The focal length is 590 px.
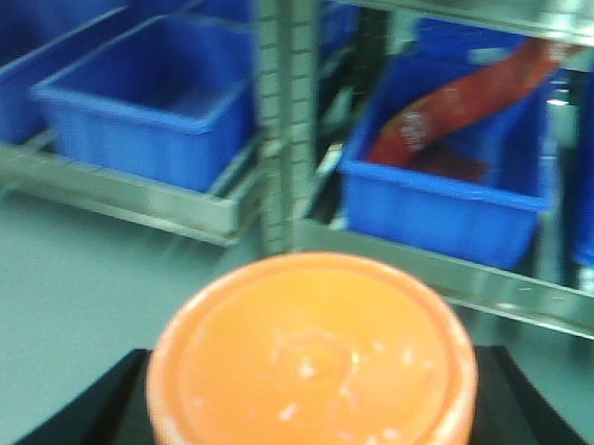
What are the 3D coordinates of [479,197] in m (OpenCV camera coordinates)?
(0.318, -0.044, 1.027)

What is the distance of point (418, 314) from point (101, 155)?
3.933ft

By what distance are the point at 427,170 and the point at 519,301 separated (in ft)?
1.234

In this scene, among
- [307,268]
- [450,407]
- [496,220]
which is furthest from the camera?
[496,220]

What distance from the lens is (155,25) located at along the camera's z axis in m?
1.473

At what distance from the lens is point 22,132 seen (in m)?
1.303

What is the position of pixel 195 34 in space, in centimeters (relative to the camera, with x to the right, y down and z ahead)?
(-25.6, -47.3, 149.0)

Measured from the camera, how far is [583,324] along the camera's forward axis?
1.112 meters

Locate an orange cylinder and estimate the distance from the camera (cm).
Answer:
(312, 376), 9.1 cm

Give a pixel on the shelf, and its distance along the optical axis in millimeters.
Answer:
(455, 281), 1139 millimeters

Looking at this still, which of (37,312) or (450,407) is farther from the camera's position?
(37,312)

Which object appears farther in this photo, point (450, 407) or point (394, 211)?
point (394, 211)

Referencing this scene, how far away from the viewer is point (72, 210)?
5.322 feet

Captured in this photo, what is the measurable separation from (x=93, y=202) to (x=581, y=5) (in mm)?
990

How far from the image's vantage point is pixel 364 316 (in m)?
0.100

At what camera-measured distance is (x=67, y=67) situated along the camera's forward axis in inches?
49.14

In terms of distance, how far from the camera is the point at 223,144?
1200 mm

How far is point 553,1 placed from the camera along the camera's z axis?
2.357ft

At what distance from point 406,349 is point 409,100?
141.1cm
